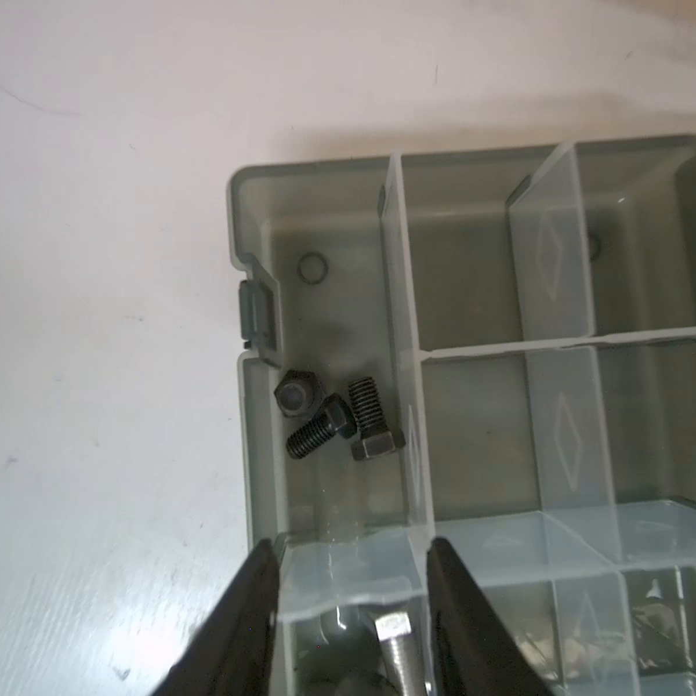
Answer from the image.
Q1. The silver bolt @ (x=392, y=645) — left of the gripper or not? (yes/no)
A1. No.

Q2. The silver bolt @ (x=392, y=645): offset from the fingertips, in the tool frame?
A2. Right 18 millimeters, down 94 millimeters, forward 30 millimeters.

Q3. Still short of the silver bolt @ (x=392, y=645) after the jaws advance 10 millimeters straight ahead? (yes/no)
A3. Yes.

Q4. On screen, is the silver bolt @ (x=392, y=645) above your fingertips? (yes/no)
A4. No.

